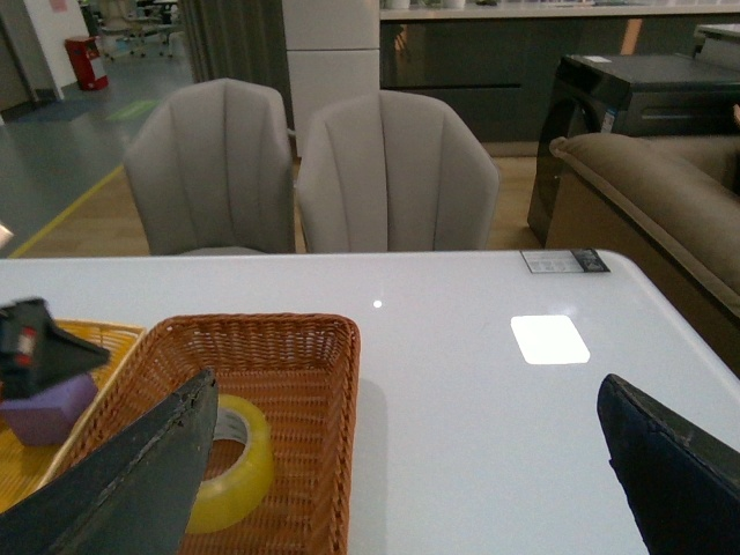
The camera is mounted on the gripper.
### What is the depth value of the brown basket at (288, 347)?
53.8 cm

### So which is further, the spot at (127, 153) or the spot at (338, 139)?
the spot at (127, 153)

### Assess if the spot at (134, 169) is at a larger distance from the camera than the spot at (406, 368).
yes

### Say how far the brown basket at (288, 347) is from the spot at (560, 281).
47.7 cm

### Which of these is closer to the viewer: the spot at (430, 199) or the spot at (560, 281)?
the spot at (560, 281)

